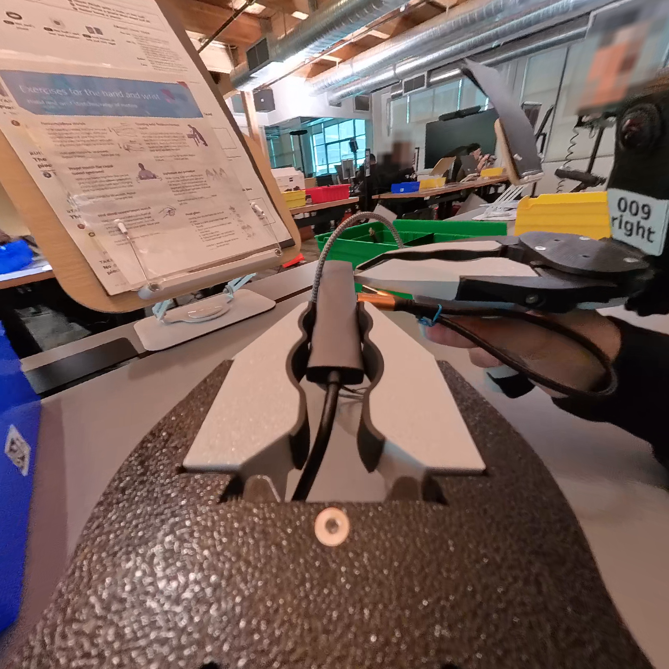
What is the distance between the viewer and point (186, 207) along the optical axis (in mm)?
400

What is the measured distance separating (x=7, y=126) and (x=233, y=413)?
18.35 inches

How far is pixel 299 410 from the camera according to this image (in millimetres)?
77

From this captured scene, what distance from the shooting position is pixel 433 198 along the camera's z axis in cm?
331.4

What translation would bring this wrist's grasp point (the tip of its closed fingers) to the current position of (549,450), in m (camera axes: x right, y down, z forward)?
(0.165, 0.103, 0.062)

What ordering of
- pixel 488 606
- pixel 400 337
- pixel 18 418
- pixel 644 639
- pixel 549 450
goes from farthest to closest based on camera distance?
pixel 18 418
pixel 549 450
pixel 644 639
pixel 400 337
pixel 488 606

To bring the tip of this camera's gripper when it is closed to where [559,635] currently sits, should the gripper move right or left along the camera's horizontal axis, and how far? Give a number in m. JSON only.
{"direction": "right", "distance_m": 0.031}

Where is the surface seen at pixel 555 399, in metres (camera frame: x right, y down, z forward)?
(0.158, 0.046, 0.200)

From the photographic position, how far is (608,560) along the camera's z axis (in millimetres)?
153

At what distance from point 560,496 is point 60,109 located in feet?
1.811

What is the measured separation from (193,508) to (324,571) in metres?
0.029

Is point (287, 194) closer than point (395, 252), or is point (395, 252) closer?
point (395, 252)

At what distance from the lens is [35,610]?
16.2cm

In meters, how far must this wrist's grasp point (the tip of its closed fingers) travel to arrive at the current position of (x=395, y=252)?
0.071

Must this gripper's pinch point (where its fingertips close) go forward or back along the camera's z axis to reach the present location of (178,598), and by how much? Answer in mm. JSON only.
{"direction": "back", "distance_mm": 111}

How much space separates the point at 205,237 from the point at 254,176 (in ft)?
0.518

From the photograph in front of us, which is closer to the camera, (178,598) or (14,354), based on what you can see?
(178,598)

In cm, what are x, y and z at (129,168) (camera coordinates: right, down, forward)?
(-26.7, -21.6, 36.5)

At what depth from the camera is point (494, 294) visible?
15.3cm

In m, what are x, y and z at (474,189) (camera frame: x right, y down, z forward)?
(1.984, -2.053, 3.970)

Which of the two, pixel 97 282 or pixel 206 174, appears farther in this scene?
pixel 206 174

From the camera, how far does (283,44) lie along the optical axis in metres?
4.117

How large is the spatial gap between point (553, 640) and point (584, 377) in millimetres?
186

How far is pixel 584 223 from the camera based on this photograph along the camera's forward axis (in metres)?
0.653

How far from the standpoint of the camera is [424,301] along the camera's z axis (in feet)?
0.599

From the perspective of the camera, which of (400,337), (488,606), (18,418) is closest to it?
(488,606)

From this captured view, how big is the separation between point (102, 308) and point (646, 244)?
0.474 meters
